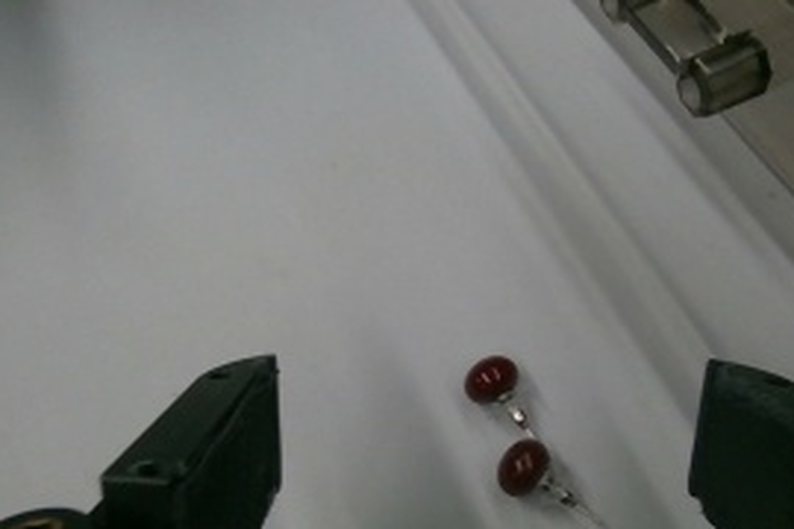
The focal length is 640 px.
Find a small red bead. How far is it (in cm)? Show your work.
Location: (524, 459)
Endpoints: (506, 491), (539, 442)
Apparent size = √((539 − 506)² + (491 − 442)²) = 59 px
Physical size ≈ 1.1 cm
Distance = focal length × physical size / apparent size = 640 × 1.1 / 59 = 11.9 cm
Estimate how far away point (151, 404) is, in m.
0.145
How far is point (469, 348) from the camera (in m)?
0.139
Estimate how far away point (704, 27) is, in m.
0.105
